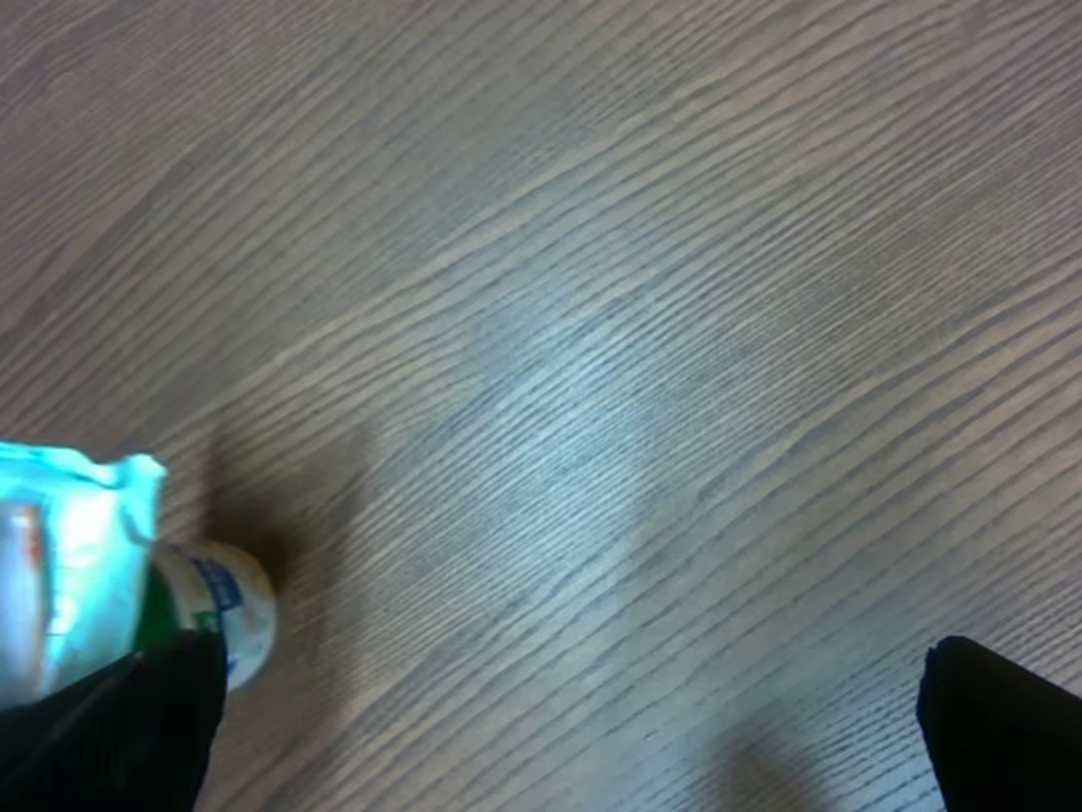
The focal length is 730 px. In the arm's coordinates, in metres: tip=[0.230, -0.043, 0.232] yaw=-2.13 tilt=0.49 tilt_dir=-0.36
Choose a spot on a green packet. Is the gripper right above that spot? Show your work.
Green packet: pixel (93, 497)
Where the gripper would land: (635, 506)
Offset right in the image: about -0.153 m
Offset up in the image: about 0.013 m
Image right, in the arm's axes = (cos(yaw), sin(yaw)) = (cos(-2.13), sin(-2.13)) = (-0.531, -0.848)
Image up, in the arm's axes = (-sin(yaw), cos(yaw)) = (0.848, -0.531)
Move = offset right * image right + offset up * image up = -0.153 * (-0.531, -0.848) + 0.013 * (0.848, -0.531) = (0.092, 0.123) m
Target = tip + move = (0.230, -0.043) + (0.092, 0.123) = (0.322, 0.080) m
Distance to move = sqrt(0.092^2 + 0.123^2) = 0.154 m
Lined up (within 0.02 m)? 0.154 >= 0.02, so no
